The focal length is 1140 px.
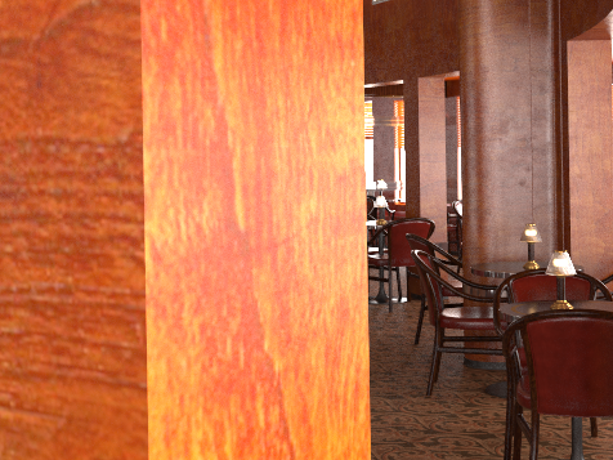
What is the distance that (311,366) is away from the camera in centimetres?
112

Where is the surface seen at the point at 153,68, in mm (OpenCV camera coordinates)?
(-124, -130, 917)

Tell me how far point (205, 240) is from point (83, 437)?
194 mm

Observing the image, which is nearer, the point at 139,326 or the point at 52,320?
the point at 139,326

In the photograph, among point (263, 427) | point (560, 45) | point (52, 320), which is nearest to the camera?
point (52, 320)

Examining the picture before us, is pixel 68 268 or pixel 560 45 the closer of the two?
pixel 68 268

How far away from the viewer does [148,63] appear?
0.91m

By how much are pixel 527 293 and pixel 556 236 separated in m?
1.69

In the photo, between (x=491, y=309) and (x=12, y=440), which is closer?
(x=12, y=440)

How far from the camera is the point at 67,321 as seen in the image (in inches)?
38.3

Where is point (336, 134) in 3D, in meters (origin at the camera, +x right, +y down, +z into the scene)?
(0.03, -0.10, 1.14)

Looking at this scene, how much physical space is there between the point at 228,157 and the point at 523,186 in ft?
21.2

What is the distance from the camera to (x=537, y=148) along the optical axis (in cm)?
726

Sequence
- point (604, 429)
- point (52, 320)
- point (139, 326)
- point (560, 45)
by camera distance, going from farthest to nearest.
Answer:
point (560, 45), point (604, 429), point (52, 320), point (139, 326)

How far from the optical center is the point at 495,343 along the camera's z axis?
7.36 metres

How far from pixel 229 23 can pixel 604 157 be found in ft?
20.4

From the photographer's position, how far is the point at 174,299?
3.11 feet

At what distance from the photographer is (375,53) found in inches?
444

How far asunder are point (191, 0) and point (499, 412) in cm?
550

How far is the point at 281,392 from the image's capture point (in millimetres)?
1076

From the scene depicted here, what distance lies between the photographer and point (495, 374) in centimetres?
723

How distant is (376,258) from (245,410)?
906 centimetres

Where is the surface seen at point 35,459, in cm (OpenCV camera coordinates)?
(-24, 20, 101)
